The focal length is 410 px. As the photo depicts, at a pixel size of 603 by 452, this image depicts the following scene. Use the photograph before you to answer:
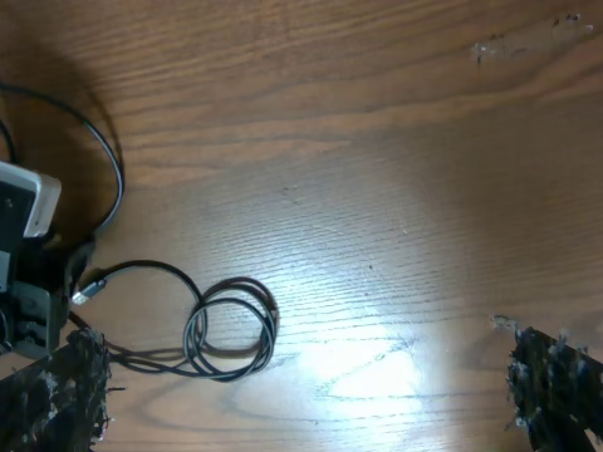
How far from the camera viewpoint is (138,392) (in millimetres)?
405

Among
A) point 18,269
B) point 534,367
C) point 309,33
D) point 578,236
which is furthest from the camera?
point 578,236

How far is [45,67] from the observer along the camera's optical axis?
12.59 inches

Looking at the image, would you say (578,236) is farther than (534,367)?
Yes

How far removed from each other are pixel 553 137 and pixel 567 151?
0.01m

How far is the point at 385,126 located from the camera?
12.31 inches

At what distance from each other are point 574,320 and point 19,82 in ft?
1.65

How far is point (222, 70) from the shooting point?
31.0 centimetres

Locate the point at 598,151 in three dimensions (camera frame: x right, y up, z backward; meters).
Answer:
(0.223, 0.056, -0.305)

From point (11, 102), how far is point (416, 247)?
0.35 m

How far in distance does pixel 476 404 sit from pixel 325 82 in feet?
1.04

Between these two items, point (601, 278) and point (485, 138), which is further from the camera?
point (601, 278)

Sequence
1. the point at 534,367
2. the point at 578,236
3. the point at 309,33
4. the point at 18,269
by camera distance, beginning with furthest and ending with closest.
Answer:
the point at 578,236 > the point at 309,33 > the point at 18,269 > the point at 534,367

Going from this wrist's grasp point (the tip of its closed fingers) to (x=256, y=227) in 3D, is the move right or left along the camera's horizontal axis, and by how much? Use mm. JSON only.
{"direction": "left", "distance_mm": 37}

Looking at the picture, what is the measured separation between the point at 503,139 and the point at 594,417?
280 mm

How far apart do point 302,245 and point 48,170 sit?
22.6cm

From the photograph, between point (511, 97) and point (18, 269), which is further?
point (511, 97)

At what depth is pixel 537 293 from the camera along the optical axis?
0.34m

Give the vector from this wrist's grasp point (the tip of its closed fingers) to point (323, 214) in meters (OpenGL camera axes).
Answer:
(0.019, 0.044, -0.241)

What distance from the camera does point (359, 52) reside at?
0.30 metres

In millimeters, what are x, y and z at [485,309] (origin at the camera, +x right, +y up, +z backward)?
(158, -72, -349)

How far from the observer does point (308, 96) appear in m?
0.31

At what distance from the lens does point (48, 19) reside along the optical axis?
309 mm

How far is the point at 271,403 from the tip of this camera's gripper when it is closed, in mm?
332

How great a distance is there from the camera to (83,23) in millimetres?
308

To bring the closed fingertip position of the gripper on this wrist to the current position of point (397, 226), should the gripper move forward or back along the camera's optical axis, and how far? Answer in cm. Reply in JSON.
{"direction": "forward", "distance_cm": 23.9}

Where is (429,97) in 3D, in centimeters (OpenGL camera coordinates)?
(9.5, 9.6, -30.4)
